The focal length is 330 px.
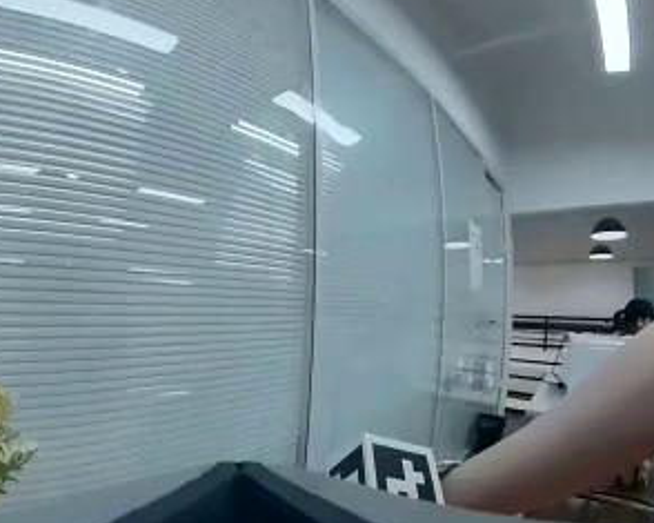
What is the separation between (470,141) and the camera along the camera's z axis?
263.0 cm

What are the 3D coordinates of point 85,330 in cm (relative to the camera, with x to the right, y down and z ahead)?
(-46.5, 13.0, 53.3)

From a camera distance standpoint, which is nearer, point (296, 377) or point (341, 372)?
point (296, 377)

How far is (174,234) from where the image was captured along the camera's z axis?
710mm

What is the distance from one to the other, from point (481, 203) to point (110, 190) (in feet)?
9.11

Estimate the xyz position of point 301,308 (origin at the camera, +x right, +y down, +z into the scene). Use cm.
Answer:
(-7.5, 14.2, 102.6)

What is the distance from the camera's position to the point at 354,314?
4.059ft

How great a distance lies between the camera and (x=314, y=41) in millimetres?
1203

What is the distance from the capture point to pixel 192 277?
0.74 meters

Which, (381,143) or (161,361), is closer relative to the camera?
(161,361)

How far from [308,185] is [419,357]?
1063 millimetres

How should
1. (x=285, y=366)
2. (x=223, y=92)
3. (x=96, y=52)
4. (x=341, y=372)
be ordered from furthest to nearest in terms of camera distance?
(x=341, y=372)
(x=285, y=366)
(x=223, y=92)
(x=96, y=52)

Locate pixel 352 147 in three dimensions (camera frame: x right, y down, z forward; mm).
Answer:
(107, -436, 1312)

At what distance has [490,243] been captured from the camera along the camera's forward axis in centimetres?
292.6

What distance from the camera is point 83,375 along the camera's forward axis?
0.52 metres

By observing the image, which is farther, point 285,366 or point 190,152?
point 285,366

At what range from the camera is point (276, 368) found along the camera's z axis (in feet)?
3.06

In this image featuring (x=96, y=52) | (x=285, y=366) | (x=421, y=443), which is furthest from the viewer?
(x=421, y=443)

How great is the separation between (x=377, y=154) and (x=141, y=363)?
1.23m

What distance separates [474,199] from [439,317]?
1167 millimetres

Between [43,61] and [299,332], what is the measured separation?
0.96m

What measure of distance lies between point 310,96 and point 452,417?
2060mm

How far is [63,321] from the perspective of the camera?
1.641 ft
